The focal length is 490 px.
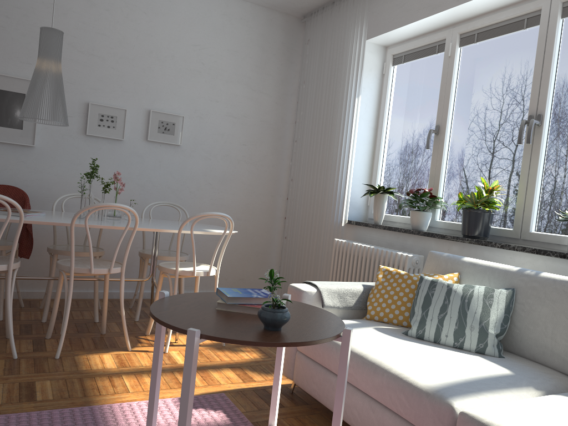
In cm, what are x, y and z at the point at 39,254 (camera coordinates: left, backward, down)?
(204, -410, 28)

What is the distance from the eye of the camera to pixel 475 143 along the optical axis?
3.36 metres

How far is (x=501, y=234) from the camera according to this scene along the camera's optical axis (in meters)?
3.08

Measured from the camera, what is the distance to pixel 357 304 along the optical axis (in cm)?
268

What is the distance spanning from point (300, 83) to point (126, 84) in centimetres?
166

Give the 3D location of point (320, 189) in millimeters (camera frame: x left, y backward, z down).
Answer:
(-327, -4428, -285)

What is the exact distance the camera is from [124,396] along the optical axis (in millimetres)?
2422

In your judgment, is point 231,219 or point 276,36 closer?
point 231,219

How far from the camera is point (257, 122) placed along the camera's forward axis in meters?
4.92

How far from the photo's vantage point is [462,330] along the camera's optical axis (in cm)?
221

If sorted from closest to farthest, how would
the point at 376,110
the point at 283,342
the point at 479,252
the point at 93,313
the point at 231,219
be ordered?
the point at 283,342 → the point at 479,252 → the point at 231,219 → the point at 93,313 → the point at 376,110

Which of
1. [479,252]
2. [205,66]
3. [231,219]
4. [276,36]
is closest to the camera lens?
[479,252]

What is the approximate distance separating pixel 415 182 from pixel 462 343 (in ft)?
6.16

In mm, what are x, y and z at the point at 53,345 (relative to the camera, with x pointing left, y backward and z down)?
(1417, -3024, 764)

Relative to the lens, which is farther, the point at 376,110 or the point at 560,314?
the point at 376,110

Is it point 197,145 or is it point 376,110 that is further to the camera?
point 197,145

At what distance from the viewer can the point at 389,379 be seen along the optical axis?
75.0 inches

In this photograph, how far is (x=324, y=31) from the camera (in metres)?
4.53

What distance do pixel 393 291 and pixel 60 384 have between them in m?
1.77

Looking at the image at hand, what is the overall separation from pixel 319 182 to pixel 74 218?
226 cm

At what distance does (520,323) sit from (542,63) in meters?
1.63

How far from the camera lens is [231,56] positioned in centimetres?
473

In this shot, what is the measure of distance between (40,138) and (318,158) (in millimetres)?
2357
